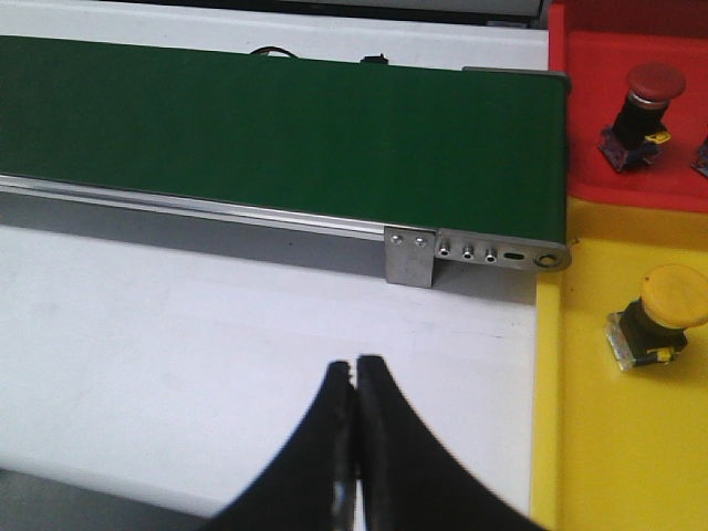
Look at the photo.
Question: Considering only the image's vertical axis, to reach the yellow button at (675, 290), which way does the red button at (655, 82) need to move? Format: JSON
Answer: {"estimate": "down"}

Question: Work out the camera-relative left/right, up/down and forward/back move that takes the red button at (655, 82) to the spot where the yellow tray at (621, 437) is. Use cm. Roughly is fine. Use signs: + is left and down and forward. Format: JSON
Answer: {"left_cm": 5, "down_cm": 23, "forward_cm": -5}

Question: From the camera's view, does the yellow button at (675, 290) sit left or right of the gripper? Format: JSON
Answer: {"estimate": "right"}

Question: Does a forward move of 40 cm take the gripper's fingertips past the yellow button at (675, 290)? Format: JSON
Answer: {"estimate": true}

